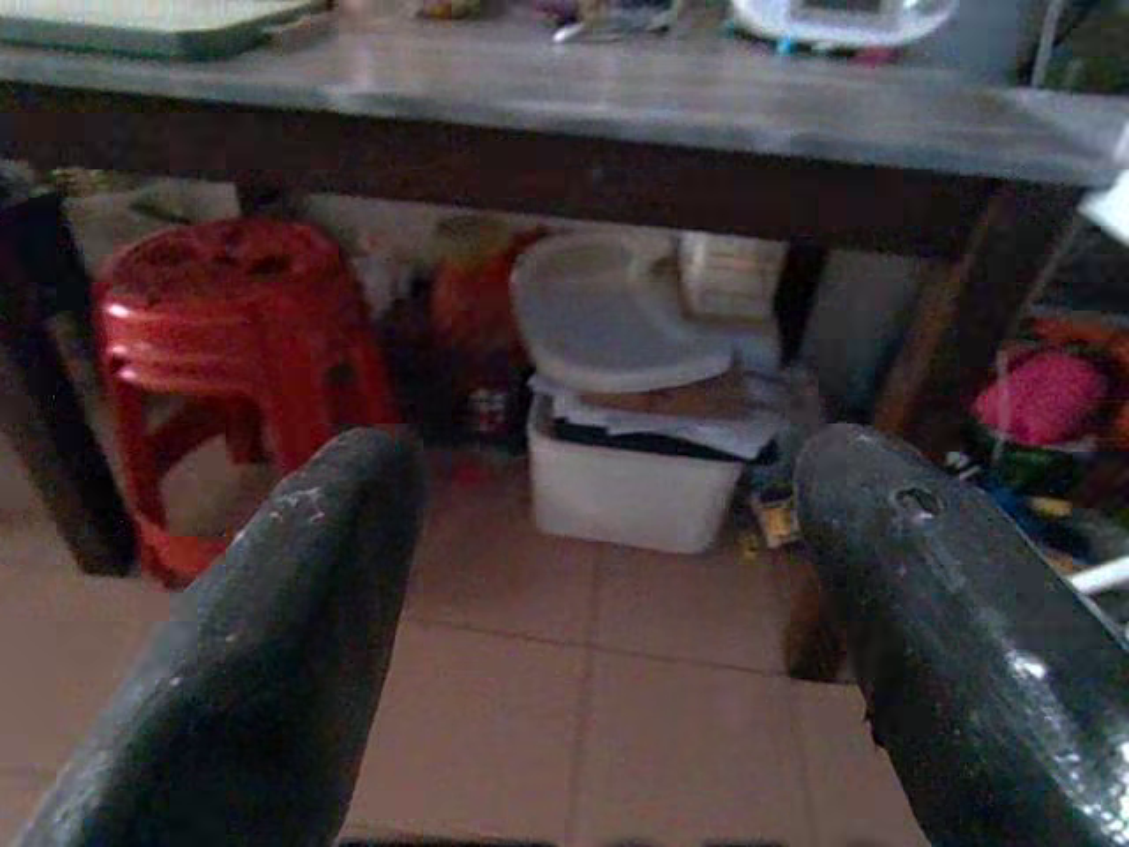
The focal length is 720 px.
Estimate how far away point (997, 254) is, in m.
0.548
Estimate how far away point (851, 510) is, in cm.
8.4
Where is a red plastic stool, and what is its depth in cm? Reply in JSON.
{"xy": [237, 316], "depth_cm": 73.7}
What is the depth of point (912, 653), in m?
0.068
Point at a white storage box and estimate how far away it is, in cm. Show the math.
Position in the image: (613, 494)
Edges: (531, 460), (720, 523)
Apparent size = √((720 − 531)² + (523 − 460)²) = 199 px
Real size ≈ 28.1 cm
Depth = focal length × real size ÷ apparent size = 720 × 28.1 ÷ 199 = 101.7 cm
